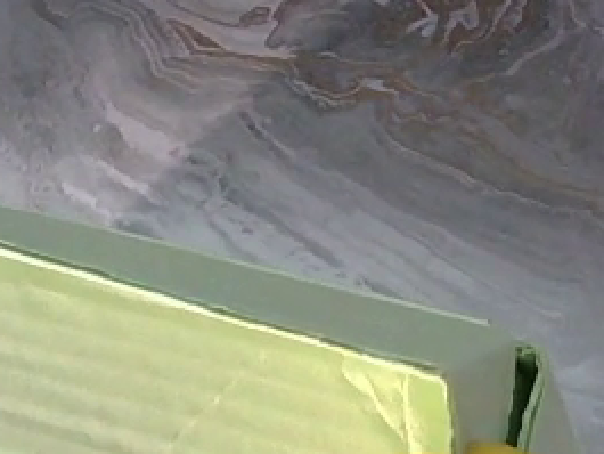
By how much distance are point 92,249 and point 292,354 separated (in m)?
0.034

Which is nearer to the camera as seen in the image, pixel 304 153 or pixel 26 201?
pixel 304 153

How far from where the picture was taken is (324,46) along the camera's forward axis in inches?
10.12

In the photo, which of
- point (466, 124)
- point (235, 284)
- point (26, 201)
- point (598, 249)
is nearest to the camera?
point (235, 284)

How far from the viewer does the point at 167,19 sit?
0.912 ft

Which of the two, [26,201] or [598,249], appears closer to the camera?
[598,249]

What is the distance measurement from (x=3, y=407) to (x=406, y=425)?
0.057 meters

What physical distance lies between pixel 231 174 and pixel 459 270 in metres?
0.071

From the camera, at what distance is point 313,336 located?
108 millimetres

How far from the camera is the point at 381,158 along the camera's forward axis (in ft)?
0.789

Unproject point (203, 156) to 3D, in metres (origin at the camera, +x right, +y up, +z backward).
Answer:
(-0.027, 0.020, -0.258)

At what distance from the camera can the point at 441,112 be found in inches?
9.40

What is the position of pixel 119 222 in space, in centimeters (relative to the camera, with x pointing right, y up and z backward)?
(-5.0, 0.2, -26.0)

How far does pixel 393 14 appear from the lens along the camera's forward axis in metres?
0.253

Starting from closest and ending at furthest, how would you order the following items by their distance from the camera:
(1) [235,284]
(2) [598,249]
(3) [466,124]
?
(1) [235,284]
(2) [598,249]
(3) [466,124]

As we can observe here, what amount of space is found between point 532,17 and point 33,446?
172mm

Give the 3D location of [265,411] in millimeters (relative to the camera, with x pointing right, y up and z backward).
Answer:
(-4, -23, -117)

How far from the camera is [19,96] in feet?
0.939

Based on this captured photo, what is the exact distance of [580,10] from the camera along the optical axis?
0.235 m

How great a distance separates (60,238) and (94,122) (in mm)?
148

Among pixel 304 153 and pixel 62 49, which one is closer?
pixel 304 153

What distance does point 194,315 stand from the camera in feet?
0.391
